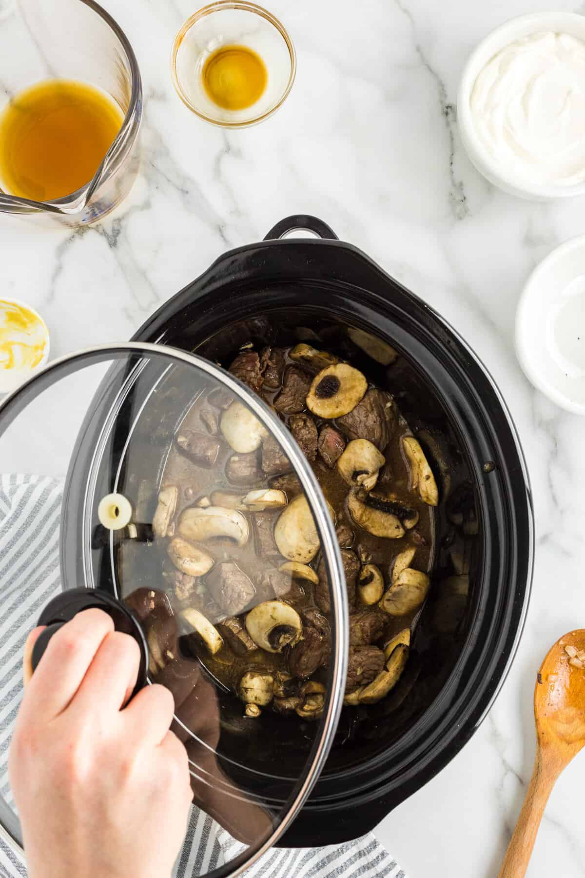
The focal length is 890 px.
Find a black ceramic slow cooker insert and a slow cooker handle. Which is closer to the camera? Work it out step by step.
Black ceramic slow cooker insert: at (465, 510), depth ≈ 52.7 cm
Slow cooker handle: at (80, 604), depth ≈ 39.9 cm
Compare the depths: 39.9 < 52.7
Closer to the camera: slow cooker handle
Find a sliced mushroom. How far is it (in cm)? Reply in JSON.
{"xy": [420, 471], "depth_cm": 55.0}
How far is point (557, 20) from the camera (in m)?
0.563
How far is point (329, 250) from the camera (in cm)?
49.8
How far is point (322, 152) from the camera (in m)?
0.612
